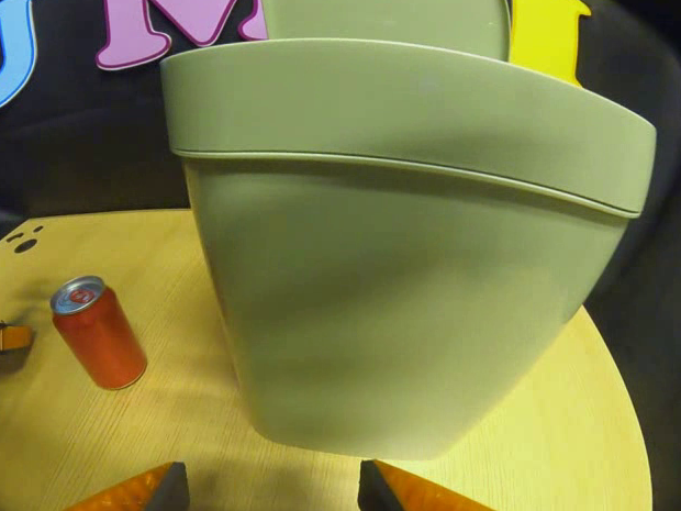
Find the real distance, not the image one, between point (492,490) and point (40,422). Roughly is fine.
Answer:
approx. 42 cm
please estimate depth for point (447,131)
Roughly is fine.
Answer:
approx. 9 cm
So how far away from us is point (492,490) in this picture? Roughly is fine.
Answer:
approx. 20 cm
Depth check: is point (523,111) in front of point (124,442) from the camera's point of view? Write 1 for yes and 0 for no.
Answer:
1
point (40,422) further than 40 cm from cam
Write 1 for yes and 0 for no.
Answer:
0
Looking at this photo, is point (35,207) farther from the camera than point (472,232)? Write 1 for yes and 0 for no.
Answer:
1
